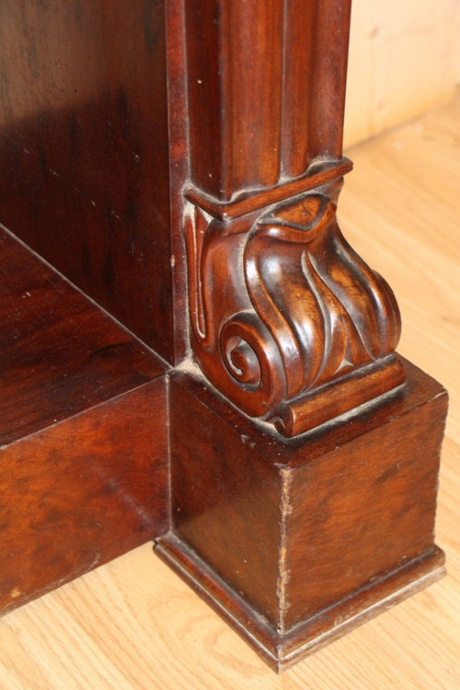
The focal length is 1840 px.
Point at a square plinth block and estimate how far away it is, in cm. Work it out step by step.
Pixel: (304, 515)
Edges: (155, 546), (437, 482)
Apparent size = √((437 - 155)² + (546 - 482)²) = 289 px
Actual size ≈ 13.5 cm
Distance from the camera = focal length · actual size / apparent size = 1840 · 13.5 / 289 = 86.0 cm
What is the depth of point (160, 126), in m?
0.800
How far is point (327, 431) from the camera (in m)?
0.832
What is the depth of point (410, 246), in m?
1.148
